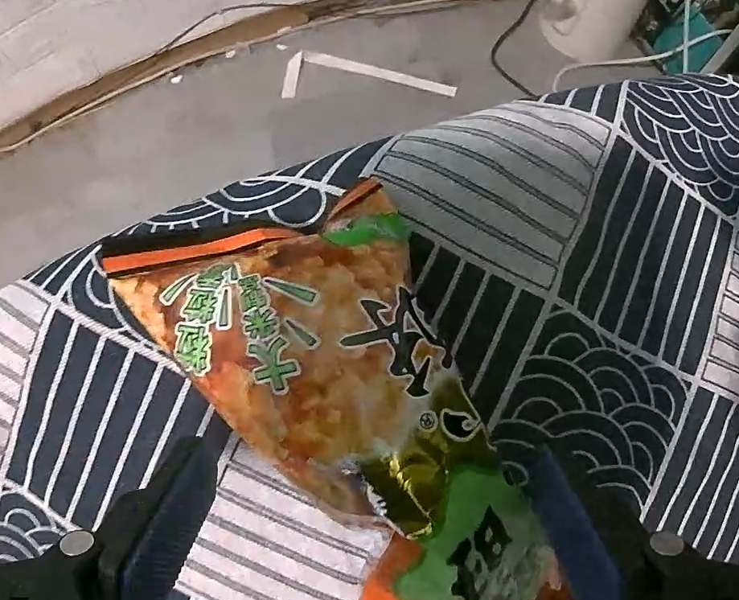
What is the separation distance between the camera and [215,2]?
54.2 centimetres

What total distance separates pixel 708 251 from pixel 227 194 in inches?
7.30

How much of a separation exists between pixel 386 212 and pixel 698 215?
0.132 meters

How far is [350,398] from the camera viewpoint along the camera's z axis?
0.310 ft

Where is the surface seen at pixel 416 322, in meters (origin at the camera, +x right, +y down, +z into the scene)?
(0.010, 0.005, 0.105)

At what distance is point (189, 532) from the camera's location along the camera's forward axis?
91 mm

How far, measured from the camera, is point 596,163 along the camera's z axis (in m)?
0.161

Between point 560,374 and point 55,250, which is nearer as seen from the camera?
point 560,374

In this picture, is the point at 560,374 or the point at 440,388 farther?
the point at 560,374

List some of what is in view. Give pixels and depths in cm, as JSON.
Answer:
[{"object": "navy-and-white patterned cloth", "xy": [654, 283], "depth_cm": 16.3}, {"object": "orange-and-green snack bag", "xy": [373, 412], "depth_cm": 9.4}]

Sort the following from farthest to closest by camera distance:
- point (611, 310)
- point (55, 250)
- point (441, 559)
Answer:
point (55, 250), point (611, 310), point (441, 559)

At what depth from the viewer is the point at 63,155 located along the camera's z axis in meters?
0.585

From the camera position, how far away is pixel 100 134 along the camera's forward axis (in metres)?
0.592

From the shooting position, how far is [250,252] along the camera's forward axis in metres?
0.110

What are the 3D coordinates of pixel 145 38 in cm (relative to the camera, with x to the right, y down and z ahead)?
(-30.1, -35.4, 54.9)

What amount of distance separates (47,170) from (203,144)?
0.805ft

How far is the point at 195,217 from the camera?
0.494 ft

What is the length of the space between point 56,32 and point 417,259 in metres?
0.611
